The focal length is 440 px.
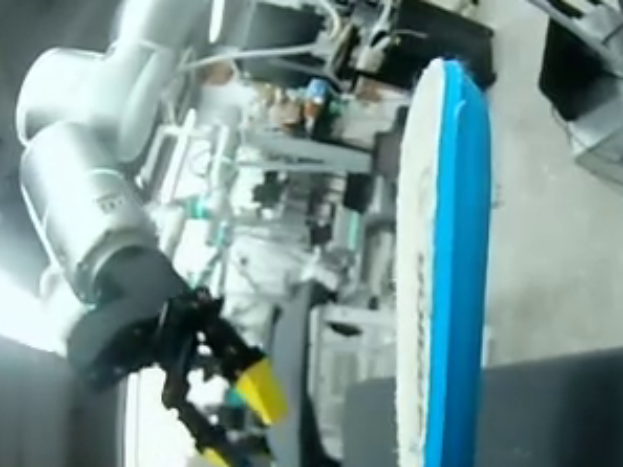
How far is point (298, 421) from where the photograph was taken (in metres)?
1.342

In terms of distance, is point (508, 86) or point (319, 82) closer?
point (508, 86)

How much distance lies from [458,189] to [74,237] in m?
0.357

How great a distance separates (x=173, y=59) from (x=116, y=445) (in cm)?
614.1

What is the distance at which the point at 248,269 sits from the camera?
485.1cm

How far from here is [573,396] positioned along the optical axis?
0.799ft

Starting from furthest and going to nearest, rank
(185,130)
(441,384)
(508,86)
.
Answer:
(185,130), (508,86), (441,384)

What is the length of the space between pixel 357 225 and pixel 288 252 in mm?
1402

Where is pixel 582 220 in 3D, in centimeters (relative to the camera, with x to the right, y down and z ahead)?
(82.9, -6.8, 120.3)

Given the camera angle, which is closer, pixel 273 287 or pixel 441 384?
pixel 441 384

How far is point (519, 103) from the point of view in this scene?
175.3 centimetres

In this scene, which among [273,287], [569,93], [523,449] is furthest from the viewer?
[273,287]

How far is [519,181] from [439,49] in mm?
839

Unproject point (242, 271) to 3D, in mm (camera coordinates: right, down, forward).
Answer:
(-763, 384, 4827)

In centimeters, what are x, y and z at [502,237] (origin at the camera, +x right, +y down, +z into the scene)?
(75.1, 0.3, 165.2)

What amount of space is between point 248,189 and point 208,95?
2911 mm

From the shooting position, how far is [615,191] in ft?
3.531

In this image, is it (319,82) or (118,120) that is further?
(319,82)

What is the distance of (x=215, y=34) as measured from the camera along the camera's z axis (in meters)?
6.341

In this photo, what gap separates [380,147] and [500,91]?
643 millimetres

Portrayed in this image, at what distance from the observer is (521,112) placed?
5.645 ft

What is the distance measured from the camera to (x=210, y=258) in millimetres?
2424

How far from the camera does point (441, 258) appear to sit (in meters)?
0.074
